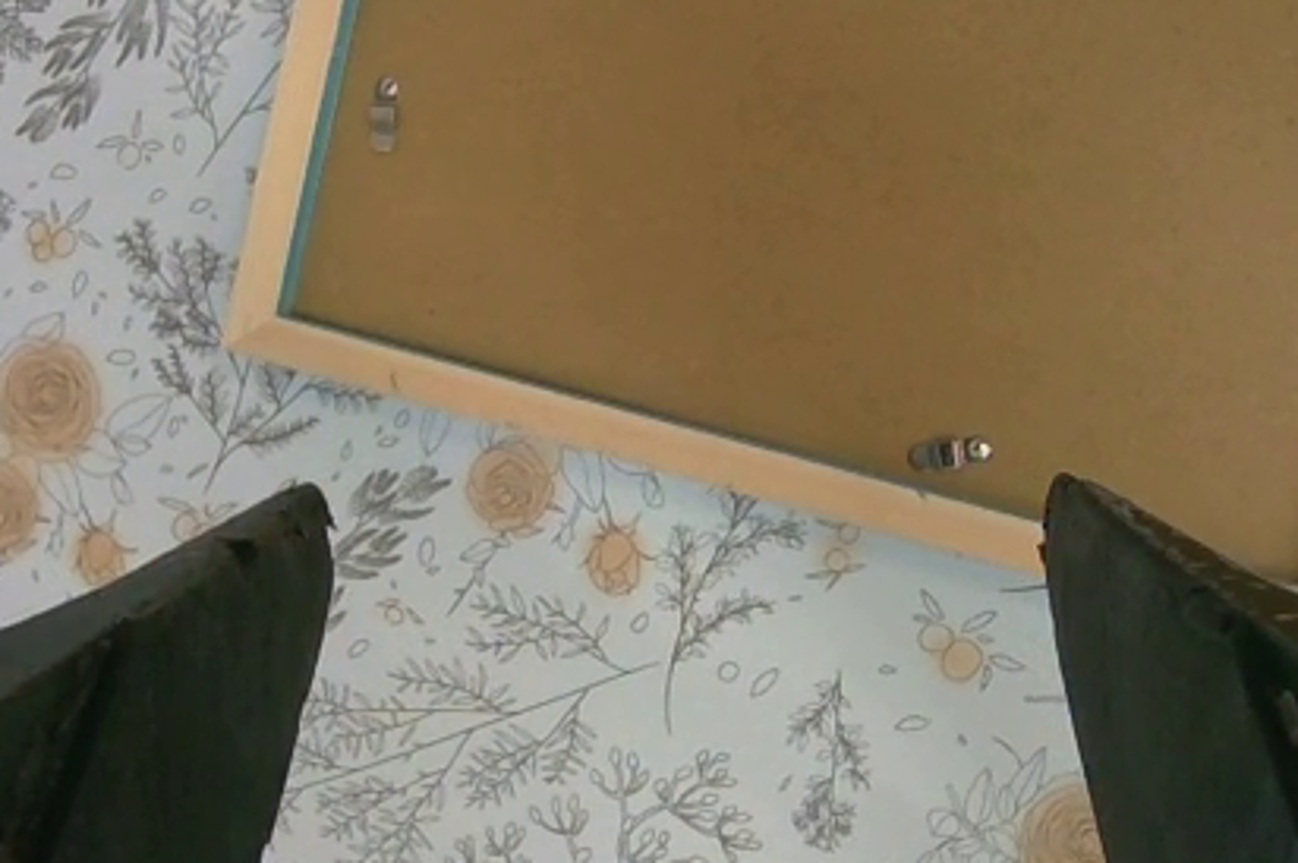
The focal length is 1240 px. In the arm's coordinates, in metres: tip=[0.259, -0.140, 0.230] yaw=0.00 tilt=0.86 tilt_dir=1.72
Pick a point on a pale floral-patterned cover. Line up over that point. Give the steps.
Pale floral-patterned cover: pixel (691, 798)
Going straight down, the gripper lands at: (817, 408)
Error right in the image ≈ -0.040 m
Error up in the image ≈ -0.121 m
Image right, in the arm's axes = (cos(yaw), sin(yaw)) = (cos(0.00), sin(0.00)) = (1.000, 0.000)
Image up, in the arm's axes = (-sin(yaw), cos(yaw)) = (0.000, 1.000)
Move = error right × image right + error up × image up = -0.040 × (1.000, 0.000) + (-0.121) × (0.000, 1.000) = (-0.040, -0.121) m
Target = tip + move = (0.259, -0.140) + (-0.040, -0.121) = (0.219, -0.261) m
Length of the move = √((-0.040)² + (-0.121)²) = 0.127 m
Lined up before the move (within 0.02 m)? 0.127 ≥ 0.02, so no
